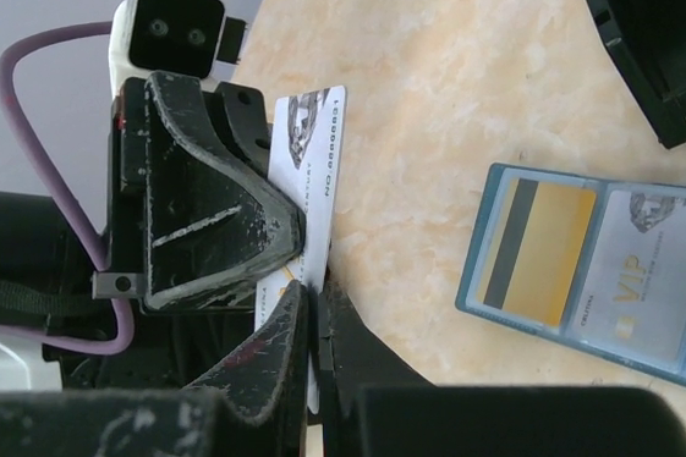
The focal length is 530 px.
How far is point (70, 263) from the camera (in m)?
0.27
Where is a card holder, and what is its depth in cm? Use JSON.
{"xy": [511, 280], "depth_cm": 34.0}
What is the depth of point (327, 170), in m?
0.14
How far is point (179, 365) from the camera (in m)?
0.43
